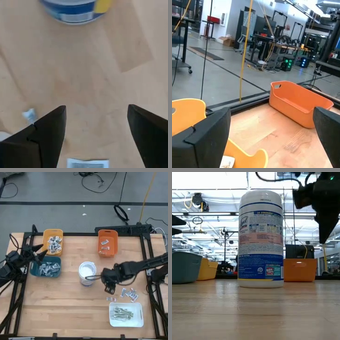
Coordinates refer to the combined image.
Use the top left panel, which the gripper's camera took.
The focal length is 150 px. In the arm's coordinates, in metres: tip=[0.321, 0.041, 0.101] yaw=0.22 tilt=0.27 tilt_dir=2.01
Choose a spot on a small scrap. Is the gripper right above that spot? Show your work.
Small scrap: pixel (29, 114)
Going straight down, the gripper lands at: (94, 90)
Gap right in the picture ≈ -0.093 m
Gap up in the picture ≈ -0.035 m
Picture right, in the arm's axes = (cos(yaw), sin(yaw)) = (cos(0.22), sin(0.22)) = (0.976, 0.218)
Picture up, in the arm's axes = (-sin(yaw), cos(yaw)) = (-0.218, 0.976)
Move = gap right × picture right + gap up × picture up = -0.093 × (0.976, 0.218) + (-0.035) × (-0.218, 0.976) = (-0.083, -0.054) m
Goal = tip + move = (0.321, 0.041) + (-0.083, -0.054) = (0.238, -0.013) m
Distance to move = √((-0.083)² + (-0.054)²) = 0.099 m
Lined up (within 0.02 m)? 0.099 ≥ 0.02, so no
